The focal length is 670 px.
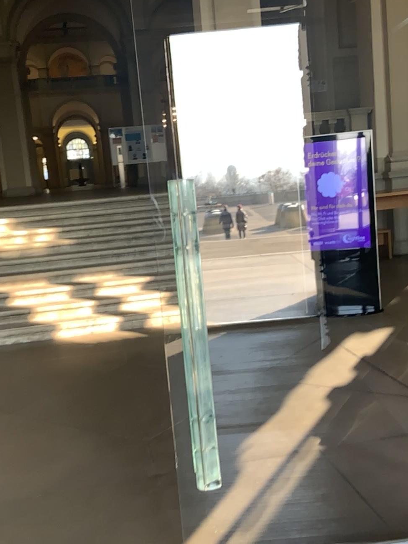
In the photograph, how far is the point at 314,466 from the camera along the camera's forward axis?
348 centimetres

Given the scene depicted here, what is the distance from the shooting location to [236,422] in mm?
4163

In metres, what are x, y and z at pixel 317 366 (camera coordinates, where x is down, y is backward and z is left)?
(0.70, -4.99, -0.84)

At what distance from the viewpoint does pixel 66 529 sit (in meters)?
3.05

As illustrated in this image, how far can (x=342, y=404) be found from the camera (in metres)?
4.26

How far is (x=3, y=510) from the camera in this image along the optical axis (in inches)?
129

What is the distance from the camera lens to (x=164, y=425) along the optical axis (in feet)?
13.8

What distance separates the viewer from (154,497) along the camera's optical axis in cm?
328

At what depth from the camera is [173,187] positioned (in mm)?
2421

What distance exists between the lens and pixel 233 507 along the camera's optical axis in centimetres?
312
